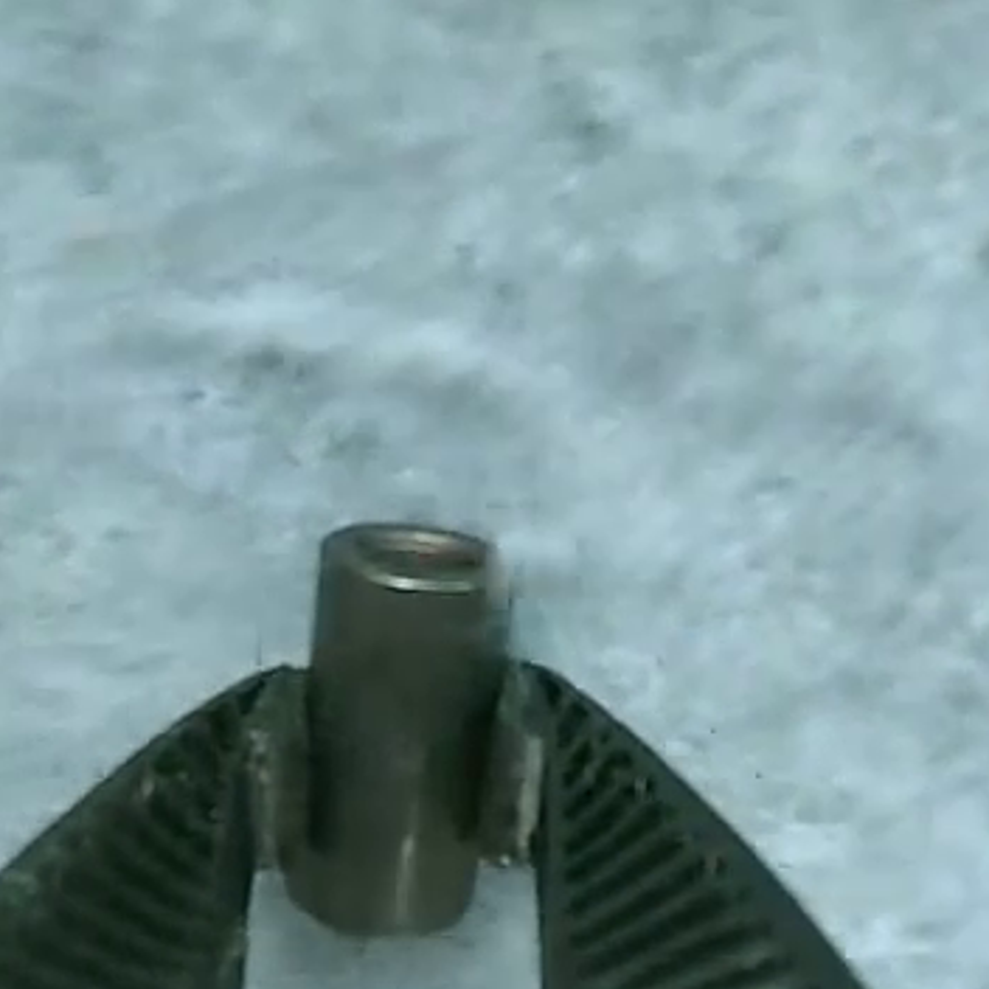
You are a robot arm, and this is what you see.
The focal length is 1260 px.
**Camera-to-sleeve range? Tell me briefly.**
Looks like 11 centimeters.

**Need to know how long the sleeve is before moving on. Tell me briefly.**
About 4 centimeters, I think.

